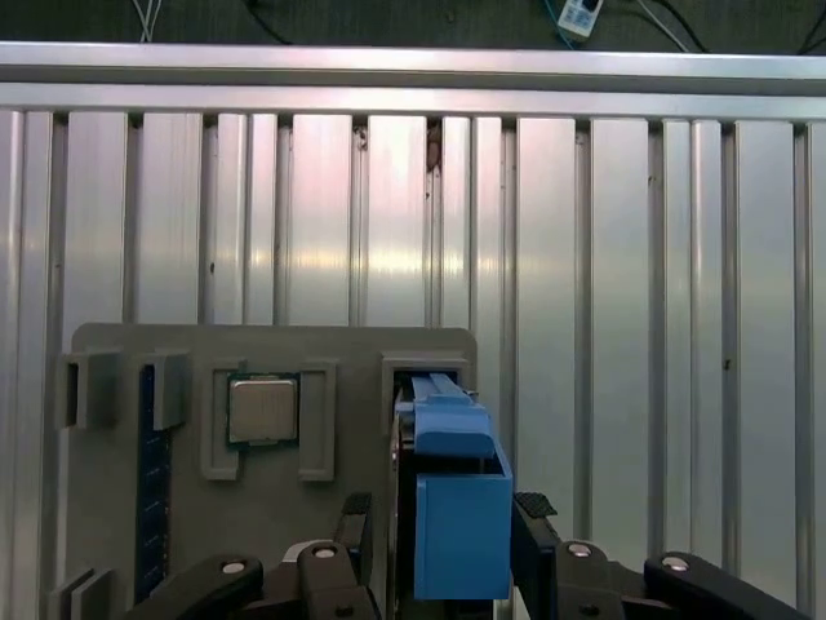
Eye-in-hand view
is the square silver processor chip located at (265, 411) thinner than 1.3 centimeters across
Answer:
no
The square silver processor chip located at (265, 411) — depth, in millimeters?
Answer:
250 millimeters, roughly.
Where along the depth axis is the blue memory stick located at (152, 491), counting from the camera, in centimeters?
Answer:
I'd say 24 centimeters.
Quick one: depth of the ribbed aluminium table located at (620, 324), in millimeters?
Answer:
I'd estimate 272 millimeters.
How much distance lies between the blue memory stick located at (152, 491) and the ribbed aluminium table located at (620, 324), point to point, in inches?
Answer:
I'd say 10 inches.
